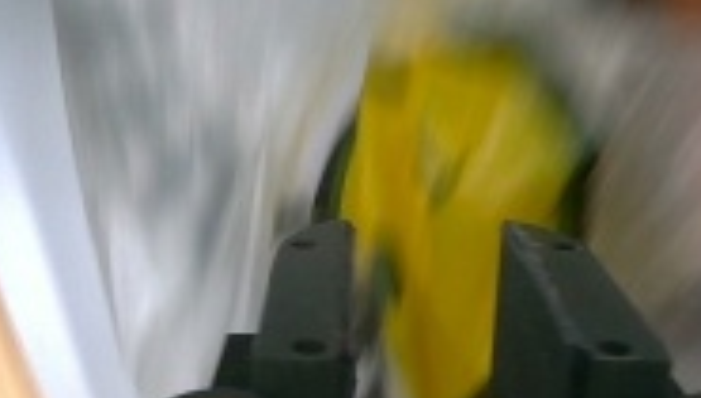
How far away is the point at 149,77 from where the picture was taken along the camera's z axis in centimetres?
19.1

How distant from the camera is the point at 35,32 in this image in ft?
0.688

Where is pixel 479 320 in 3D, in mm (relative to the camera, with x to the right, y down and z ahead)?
(20, 18, 124)

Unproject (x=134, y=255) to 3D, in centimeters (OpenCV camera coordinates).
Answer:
(-4.6, 1.2, 17.5)

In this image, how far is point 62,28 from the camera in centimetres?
20.6

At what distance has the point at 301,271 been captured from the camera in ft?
0.302

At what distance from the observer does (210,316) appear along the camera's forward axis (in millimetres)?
165

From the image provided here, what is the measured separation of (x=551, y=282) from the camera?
0.285ft

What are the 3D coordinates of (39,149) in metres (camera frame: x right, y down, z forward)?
(-0.072, -0.011, 0.192)

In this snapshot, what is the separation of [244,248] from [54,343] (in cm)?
4.4

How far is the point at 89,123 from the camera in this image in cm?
19.2

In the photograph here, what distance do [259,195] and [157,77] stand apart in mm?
41

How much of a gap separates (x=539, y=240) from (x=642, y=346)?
2.5 cm

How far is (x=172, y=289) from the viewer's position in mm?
169

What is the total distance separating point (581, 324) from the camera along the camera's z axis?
0.078 meters
